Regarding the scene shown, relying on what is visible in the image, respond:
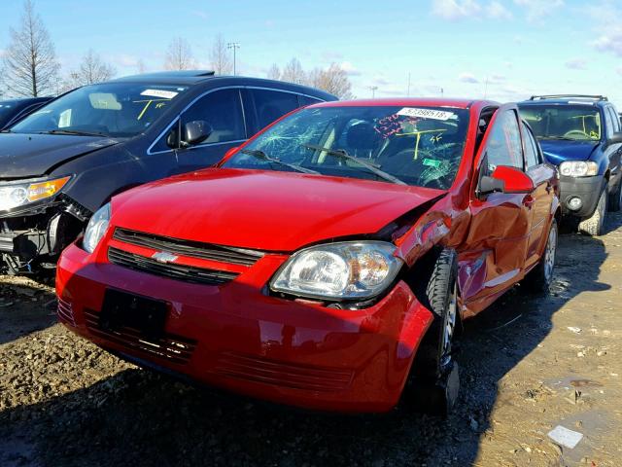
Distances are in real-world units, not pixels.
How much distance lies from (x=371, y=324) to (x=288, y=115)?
7.72ft

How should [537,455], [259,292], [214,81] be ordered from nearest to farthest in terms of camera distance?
[259,292], [537,455], [214,81]

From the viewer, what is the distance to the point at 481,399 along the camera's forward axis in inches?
117

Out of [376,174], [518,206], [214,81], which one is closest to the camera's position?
[376,174]

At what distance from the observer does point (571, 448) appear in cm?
256

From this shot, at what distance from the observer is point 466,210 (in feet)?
9.87

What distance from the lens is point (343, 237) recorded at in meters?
2.22

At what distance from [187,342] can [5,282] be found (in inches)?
118

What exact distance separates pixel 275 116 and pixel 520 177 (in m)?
3.23

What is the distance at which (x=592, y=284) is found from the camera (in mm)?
5527

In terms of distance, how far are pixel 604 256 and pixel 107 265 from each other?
619cm

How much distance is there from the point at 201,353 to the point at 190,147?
2.97 metres

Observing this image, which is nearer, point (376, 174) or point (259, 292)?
point (259, 292)

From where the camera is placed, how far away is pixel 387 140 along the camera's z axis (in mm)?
3398

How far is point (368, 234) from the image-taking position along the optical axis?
223 centimetres

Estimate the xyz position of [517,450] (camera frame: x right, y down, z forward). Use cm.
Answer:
(91, 96, 250)

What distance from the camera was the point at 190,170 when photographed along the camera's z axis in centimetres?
473

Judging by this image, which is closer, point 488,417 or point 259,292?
point 259,292

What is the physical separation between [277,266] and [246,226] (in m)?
0.24

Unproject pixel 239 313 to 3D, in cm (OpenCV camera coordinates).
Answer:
(-26, 29, 206)

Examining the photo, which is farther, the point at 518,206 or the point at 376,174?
the point at 518,206

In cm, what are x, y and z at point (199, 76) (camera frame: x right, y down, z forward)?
(-107, -152, 545)

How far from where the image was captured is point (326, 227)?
2252 mm
